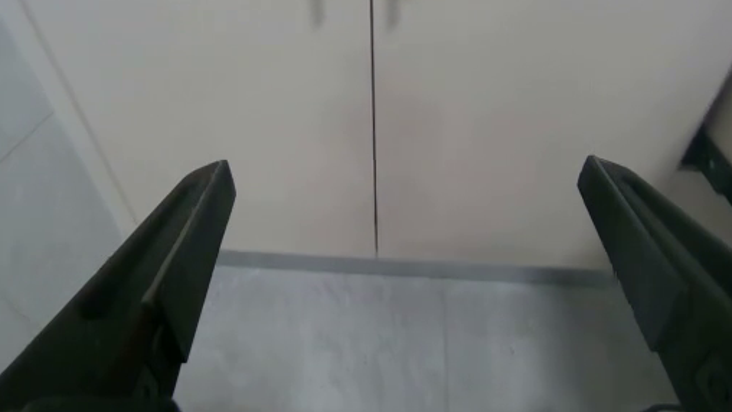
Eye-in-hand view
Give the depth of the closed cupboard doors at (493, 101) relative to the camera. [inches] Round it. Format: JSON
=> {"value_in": 23}
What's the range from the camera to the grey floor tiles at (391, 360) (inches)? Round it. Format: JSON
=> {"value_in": 33}
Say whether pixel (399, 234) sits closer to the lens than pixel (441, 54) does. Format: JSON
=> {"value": false}
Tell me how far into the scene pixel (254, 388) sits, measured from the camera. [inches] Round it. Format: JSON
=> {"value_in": 32}
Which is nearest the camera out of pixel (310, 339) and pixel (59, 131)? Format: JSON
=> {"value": "pixel (59, 131)"}
